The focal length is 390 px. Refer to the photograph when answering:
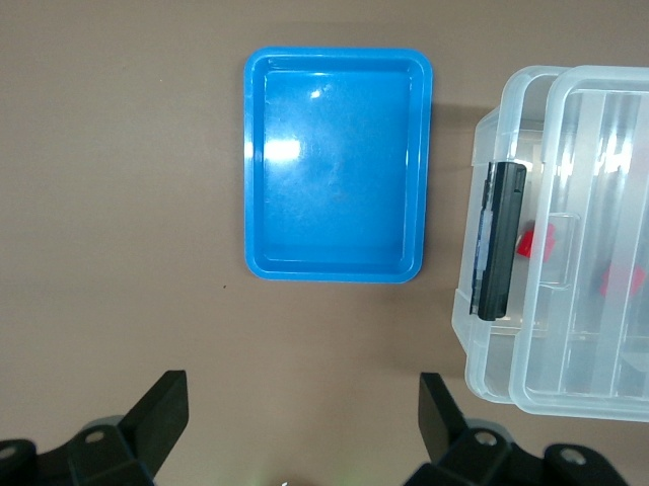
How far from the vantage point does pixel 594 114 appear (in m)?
0.414

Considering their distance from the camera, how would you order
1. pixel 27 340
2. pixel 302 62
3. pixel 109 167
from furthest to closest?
1. pixel 27 340
2. pixel 109 167
3. pixel 302 62

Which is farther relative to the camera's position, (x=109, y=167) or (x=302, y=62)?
(x=109, y=167)

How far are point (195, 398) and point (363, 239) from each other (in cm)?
39.0

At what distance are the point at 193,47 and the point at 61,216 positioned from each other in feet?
1.097

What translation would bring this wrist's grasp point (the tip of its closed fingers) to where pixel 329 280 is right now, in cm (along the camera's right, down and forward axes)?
(1.2, -1.2, 43.0)

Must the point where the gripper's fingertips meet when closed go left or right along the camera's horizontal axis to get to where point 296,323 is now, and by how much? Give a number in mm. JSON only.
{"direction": "left", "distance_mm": 40}

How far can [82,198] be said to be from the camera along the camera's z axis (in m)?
0.611

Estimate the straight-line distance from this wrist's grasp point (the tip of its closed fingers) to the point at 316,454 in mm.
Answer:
585

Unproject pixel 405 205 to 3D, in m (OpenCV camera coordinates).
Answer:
(0.118, -0.065, 0.599)

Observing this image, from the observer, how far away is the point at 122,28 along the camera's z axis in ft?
1.871

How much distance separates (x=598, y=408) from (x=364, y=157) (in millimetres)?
437

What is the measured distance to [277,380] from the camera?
651 millimetres

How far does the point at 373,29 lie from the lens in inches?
22.19

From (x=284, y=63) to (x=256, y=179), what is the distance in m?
0.171

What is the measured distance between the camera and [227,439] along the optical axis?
670 millimetres

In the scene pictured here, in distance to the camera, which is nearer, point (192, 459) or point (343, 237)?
point (343, 237)

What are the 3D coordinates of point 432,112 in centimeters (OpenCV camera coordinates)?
(15.5, -19.9, 57.9)

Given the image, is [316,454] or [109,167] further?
[316,454]

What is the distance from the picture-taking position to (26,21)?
57.1 cm

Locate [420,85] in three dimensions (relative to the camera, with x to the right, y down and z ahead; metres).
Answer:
(0.131, -0.229, 0.552)

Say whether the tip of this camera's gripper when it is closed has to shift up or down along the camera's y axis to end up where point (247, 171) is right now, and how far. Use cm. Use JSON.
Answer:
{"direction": "up", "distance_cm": 17.4}

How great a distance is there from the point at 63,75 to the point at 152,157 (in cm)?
17.5

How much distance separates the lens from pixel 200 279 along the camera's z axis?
0.627 metres

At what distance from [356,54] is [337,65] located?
3.2 centimetres

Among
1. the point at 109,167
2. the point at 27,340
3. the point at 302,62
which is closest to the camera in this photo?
the point at 302,62

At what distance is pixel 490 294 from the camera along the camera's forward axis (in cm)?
44.2
